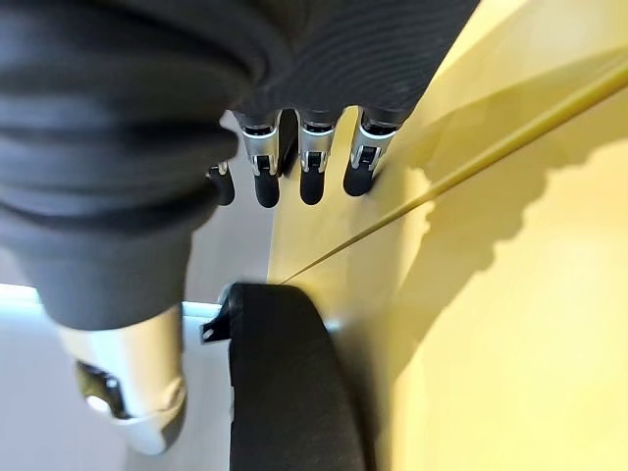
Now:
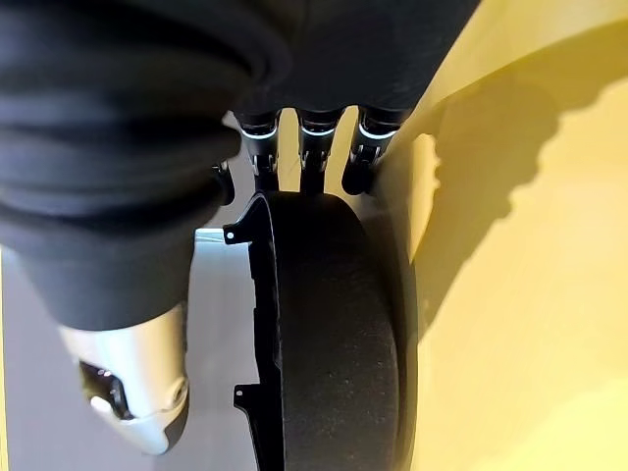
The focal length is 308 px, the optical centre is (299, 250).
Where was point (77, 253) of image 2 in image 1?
on the gripper
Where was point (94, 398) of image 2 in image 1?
on the gripper
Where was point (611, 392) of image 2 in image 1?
out of view
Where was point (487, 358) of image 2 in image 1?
out of view
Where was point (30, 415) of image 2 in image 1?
out of view
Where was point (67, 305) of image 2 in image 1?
on the gripper
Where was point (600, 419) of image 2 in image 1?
out of view
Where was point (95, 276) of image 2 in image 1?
on the gripper
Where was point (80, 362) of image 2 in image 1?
on the gripper
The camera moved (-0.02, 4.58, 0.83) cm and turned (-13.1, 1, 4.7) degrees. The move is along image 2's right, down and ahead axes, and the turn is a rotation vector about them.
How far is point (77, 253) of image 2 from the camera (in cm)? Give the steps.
Same point in image 1: it moves with the camera, so can't triangulate
Depth ≈ 6.0 cm
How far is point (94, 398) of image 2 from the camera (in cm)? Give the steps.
Same point in image 1: it moves with the camera, so can't triangulate
Depth ≈ 9.2 cm
